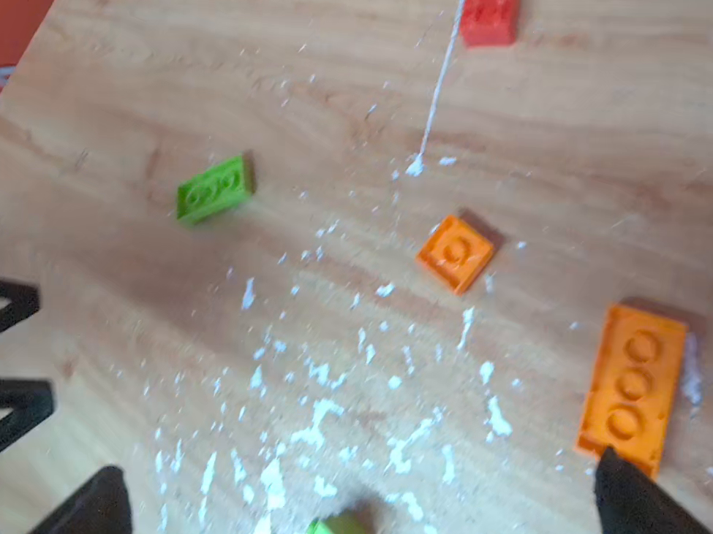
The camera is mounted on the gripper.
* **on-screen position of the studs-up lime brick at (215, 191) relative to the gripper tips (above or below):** Above.
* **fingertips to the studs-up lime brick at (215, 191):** 0.307 metres.
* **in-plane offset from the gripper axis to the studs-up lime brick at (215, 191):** 0.116 metres to the left, 0.068 metres down.
